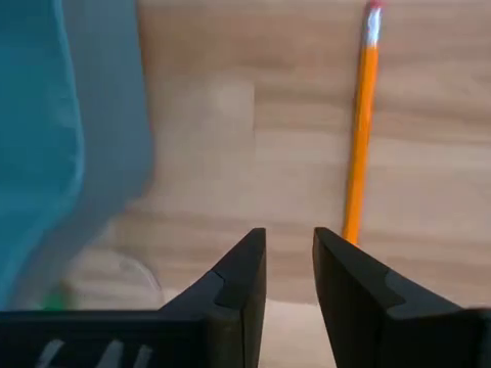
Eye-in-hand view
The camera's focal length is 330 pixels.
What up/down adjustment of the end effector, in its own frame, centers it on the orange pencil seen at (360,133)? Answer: It's 21 mm up in the gripper's frame.
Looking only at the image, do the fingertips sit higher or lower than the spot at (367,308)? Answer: The fingertips are higher in the image.
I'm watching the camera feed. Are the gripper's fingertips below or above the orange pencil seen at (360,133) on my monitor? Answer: The gripper's fingertips appear below the orange pencil seen at (360,133) in the photo.
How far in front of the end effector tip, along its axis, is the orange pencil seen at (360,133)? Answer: 70 mm in the pointing direction.
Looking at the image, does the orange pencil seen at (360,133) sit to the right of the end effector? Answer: Yes
